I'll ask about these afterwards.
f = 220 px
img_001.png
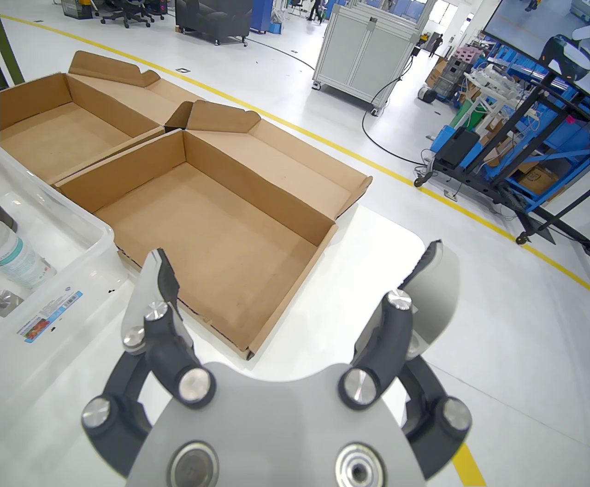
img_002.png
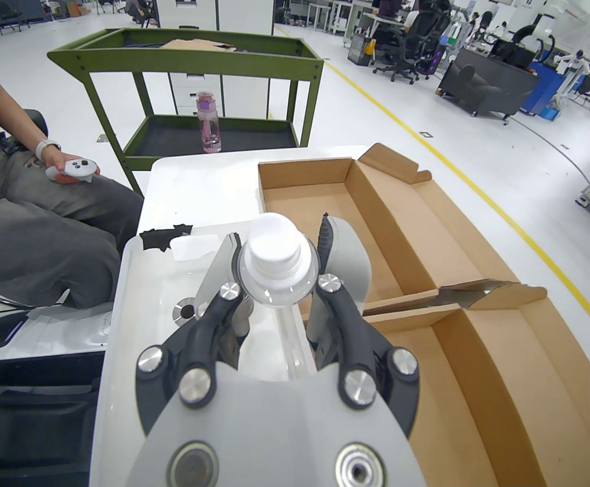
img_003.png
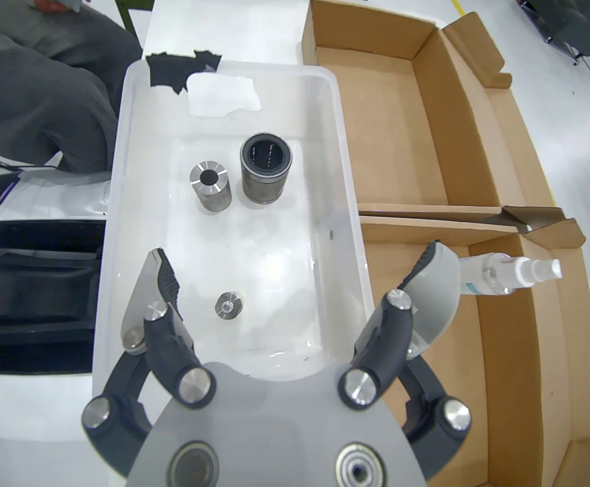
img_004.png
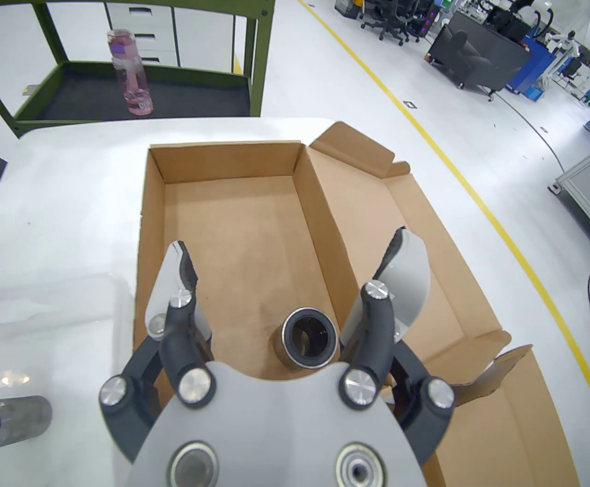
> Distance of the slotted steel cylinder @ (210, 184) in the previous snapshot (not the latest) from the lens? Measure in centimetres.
23.7
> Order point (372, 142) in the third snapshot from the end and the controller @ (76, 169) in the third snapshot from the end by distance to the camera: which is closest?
controller @ (76, 169) in the third snapshot from the end
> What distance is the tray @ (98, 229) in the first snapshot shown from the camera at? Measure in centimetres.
22.4
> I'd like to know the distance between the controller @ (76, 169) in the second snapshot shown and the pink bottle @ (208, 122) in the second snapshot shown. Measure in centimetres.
45.2
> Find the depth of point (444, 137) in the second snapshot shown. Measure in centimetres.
221.5
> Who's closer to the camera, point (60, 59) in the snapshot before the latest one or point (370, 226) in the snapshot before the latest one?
point (370, 226) in the snapshot before the latest one
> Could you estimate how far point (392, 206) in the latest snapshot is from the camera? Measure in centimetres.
39.7
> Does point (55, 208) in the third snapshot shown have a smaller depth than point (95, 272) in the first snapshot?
No.
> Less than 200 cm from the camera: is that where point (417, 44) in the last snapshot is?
No.
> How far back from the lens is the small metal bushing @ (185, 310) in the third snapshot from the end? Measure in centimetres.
28.3
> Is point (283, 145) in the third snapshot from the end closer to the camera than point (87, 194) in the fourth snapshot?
No.
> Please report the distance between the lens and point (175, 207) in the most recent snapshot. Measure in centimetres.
31.7
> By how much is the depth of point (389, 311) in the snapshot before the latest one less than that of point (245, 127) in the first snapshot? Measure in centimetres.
46.5
